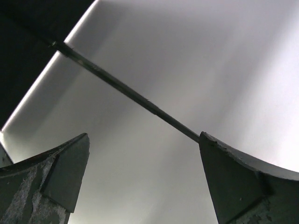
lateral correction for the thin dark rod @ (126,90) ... Left
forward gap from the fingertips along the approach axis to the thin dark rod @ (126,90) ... 0.194 m
